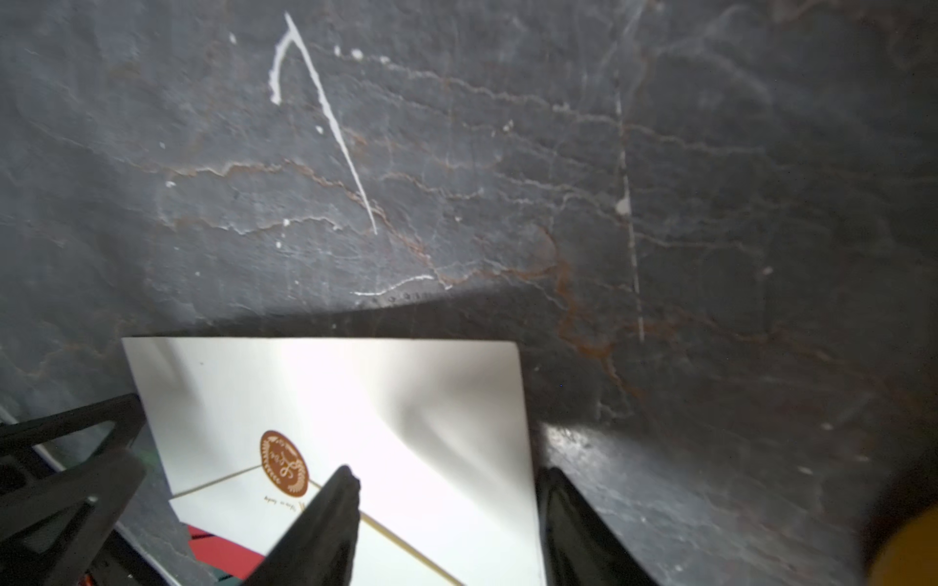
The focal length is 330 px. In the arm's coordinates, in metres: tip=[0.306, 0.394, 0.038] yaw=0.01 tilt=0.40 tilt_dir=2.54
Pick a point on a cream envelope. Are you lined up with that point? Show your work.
Cream envelope: at (408, 409)
Spot straight below the gripper: (474, 433)
Gap right in the image ≈ -0.026 m
Gap up in the image ≈ 0.003 m
Image right, in the arm's axes = (cos(yaw), sin(yaw)) = (cos(0.01), sin(0.01)) = (1.000, 0.010)
Image up, in the arm's axes = (-sin(yaw), cos(yaw)) = (-0.010, 1.000)
Move = gap right * image right + gap up * image up = -0.026 * (1.000, 0.010) + 0.003 * (-0.010, 1.000) = (-0.026, 0.003) m
Goal = tip + move = (0.306, 0.394) + (-0.026, 0.003) = (0.280, 0.397) m
Length of the move = sqrt((-0.026)^2 + 0.003^2) = 0.026 m
Lined up (within 0.02 m)? 0.026 >= 0.02, so no
